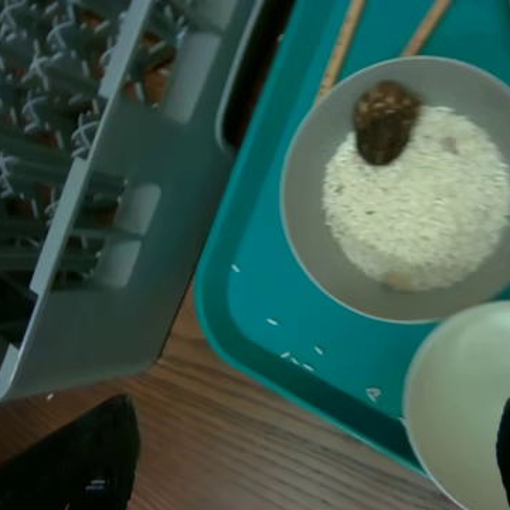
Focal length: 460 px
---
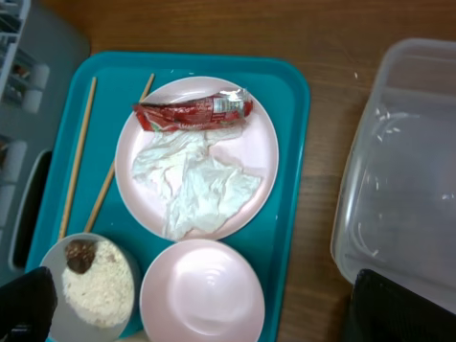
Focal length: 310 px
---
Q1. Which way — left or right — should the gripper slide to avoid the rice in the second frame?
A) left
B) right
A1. B)

